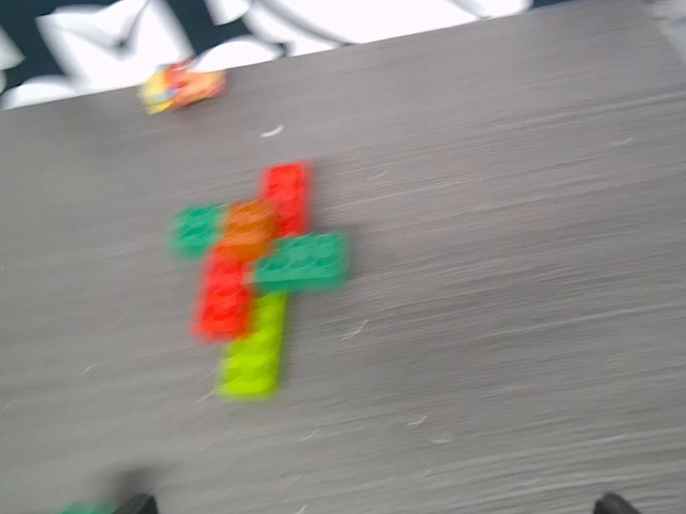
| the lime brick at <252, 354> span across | 0.03 m |
